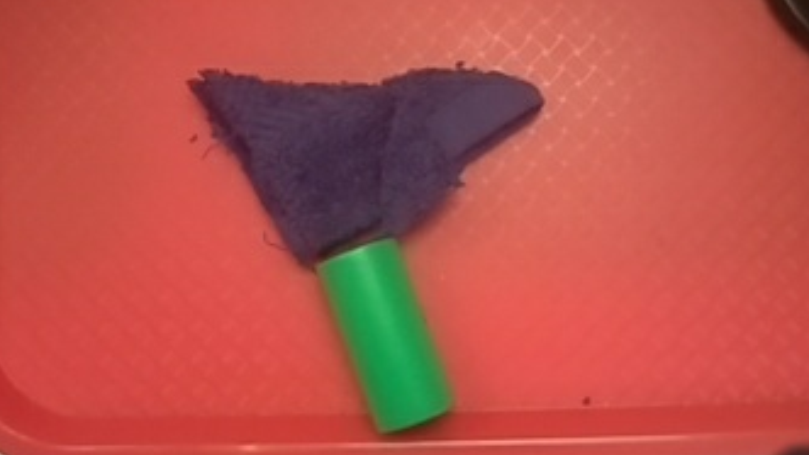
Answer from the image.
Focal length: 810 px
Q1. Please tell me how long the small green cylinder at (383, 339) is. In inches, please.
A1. 2.4 inches

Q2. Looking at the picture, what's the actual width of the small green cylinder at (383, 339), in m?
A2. 0.027 meters

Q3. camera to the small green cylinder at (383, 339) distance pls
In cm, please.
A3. 26.4 centimeters

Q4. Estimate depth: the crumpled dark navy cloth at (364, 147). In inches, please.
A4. 10.7 inches

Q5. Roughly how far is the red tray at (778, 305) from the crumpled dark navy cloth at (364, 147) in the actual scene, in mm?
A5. 159 millimeters

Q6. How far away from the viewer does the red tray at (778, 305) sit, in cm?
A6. 29.0 centimeters

